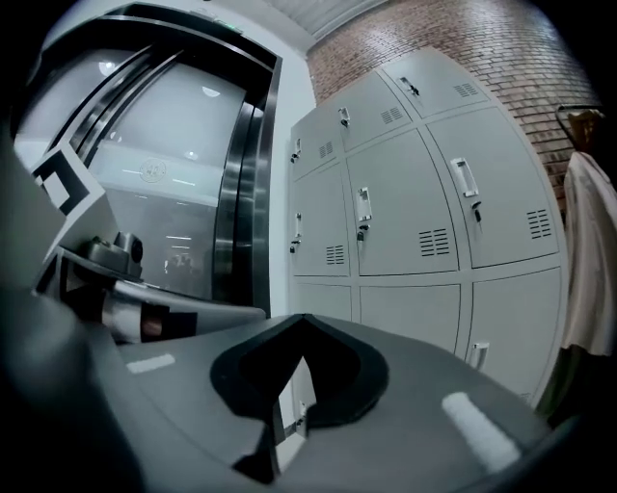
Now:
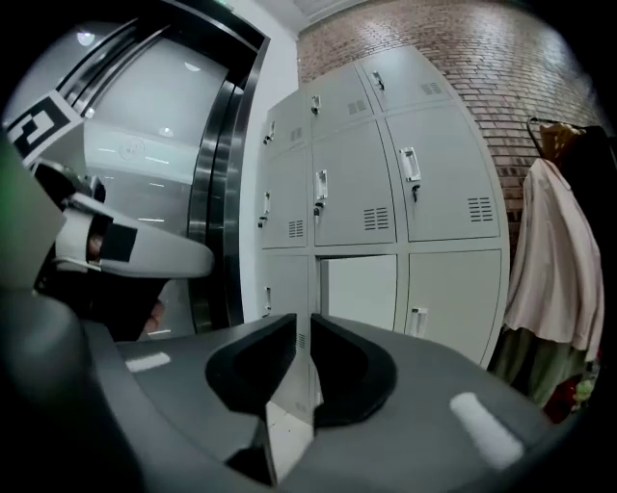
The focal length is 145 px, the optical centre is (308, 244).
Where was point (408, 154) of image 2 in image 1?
[460, 165]
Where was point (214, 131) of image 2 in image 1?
[237, 153]
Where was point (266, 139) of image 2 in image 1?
[293, 157]
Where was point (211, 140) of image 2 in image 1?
[235, 161]
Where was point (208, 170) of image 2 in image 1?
[234, 191]
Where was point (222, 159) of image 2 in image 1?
[247, 180]
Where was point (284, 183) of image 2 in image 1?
[318, 203]
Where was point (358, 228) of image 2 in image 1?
[413, 255]
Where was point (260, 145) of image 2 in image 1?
[287, 164]
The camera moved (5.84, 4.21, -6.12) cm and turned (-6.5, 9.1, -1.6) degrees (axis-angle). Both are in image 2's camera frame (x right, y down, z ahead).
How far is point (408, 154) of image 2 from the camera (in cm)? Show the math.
Match in image 1: (460, 165)
Lens distortion: too large to triangulate
Depth by eye ≈ 33.0 cm
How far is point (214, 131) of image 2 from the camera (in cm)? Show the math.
Match in image 1: (237, 153)
Lens distortion: too large to triangulate
Depth by eye ≈ 67.0 cm
